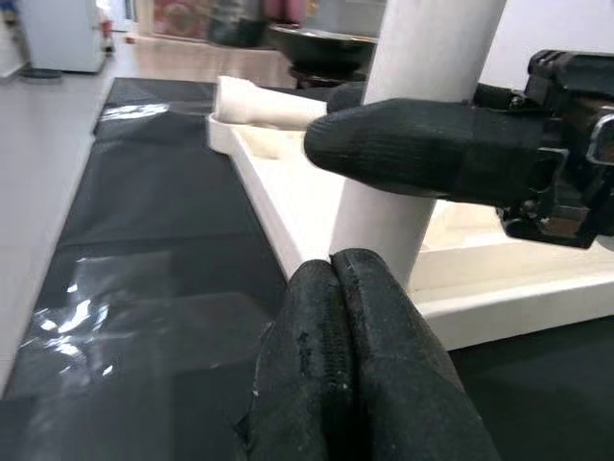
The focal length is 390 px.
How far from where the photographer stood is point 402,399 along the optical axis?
5.5 centimetres

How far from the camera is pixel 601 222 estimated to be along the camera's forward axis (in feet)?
0.34

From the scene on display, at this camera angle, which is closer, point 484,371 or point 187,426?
point 187,426

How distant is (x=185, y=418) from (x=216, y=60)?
1.18m

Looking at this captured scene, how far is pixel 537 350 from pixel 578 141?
0.17 metres

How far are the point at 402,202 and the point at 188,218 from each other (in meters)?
0.22

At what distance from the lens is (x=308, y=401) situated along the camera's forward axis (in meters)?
0.06

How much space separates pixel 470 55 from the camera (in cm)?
10.5

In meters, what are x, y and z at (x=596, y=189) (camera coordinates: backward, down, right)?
(-0.101, -0.011, 0.073)

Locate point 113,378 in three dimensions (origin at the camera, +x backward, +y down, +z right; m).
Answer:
(-0.185, 0.070, -0.094)

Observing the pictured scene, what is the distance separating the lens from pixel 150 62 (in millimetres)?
1108

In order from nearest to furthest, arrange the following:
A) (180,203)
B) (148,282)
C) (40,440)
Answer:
(40,440)
(148,282)
(180,203)

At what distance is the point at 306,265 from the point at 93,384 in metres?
0.15

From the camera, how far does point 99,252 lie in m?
0.26

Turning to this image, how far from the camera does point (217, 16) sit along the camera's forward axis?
111.9cm

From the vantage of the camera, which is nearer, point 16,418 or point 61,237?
point 16,418

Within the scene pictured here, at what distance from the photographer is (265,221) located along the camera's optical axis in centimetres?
27.5

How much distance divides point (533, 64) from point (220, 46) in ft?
3.95

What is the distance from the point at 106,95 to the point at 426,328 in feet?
1.97

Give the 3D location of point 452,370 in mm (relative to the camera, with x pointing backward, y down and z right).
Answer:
(-61, 22, 22)

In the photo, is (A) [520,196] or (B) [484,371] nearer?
(A) [520,196]

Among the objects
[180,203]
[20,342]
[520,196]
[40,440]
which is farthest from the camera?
[180,203]

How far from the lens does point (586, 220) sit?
10.3 cm
